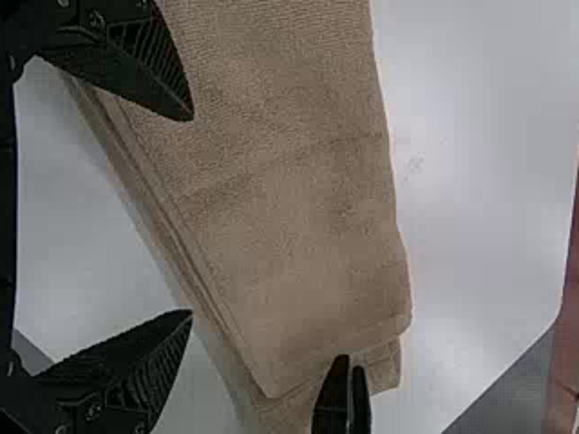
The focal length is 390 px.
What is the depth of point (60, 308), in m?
0.231
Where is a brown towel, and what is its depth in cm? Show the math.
Position in the image: (261, 181)
Opposite edges: (147, 209), (390, 174)
Span in the image = √((390 − 147)² + (209 − 174)²) = 246 px
Physical span ≈ 17.5 cm
Distance = focal length × physical span ÷ span in the image = 390 × 17.5 ÷ 246 = 27.7 cm
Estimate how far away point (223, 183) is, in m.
0.249
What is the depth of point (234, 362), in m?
0.324
